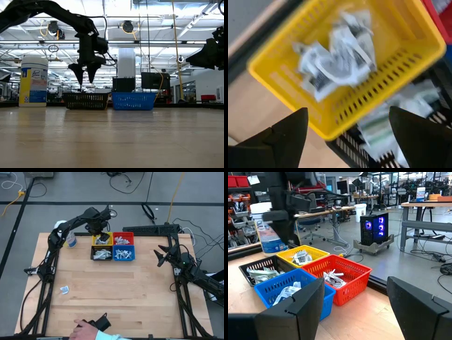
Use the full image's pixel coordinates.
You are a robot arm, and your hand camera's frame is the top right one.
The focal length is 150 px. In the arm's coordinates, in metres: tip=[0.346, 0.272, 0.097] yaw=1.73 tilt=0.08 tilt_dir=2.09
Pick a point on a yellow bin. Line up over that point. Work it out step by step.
Yellow bin: at (386, 35)
Where the gripper would land: (339, 86)
Gap right in the picture ≈ 0.060 m
Gap up in the picture ≈ 0.053 m
Picture right, in the arm's axes = (cos(yaw), sin(yaw)) = (cos(1.73), sin(1.73)) = (-0.159, 0.987)
Picture up, in the arm's axes = (-sin(yaw), cos(yaw)) = (-0.987, -0.159)
Move = gap right × picture right + gap up × picture up = 0.060 × (-0.159, 0.987) + 0.053 × (-0.987, -0.159) = (-0.062, 0.051) m
New position = tip + move = (0.346, 0.272) + (-0.062, 0.051) = (0.284, 0.323) m
Distance to move = √((-0.062)² + 0.051²) = 0.080 m
Lined up before the move (within 0.02 m)? 0.080 ≥ 0.02, so no
